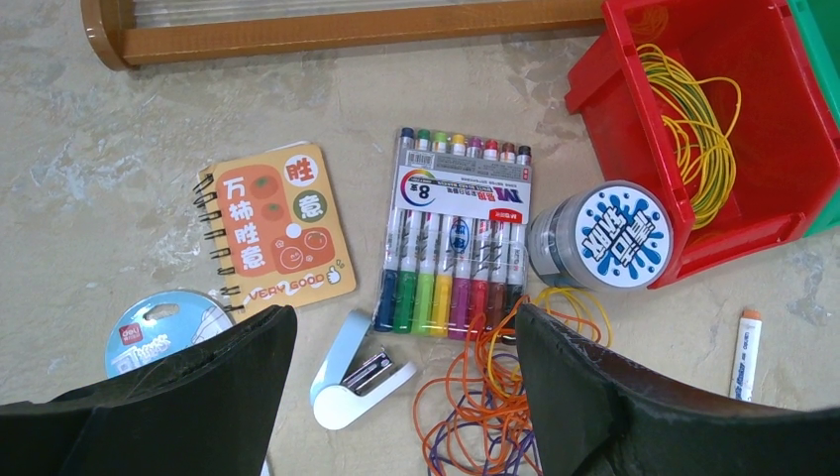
[request] If a hand at the photo's centre retreats from the red bin at pixel (x=730, y=39), does it go right or left?
[reply] Left
[request] Sliding the camera sideways to centre the red bin at pixel (x=730, y=39), which way should it move, right or left?
[reply] Right
[request] If this photo were flipped upside down, would the orange spiral notebook appear below the white stapler?
[reply] Yes
[request] If a plan requires the white stapler to be left of the gripper in the camera view, is that requirement met?
[reply] Yes
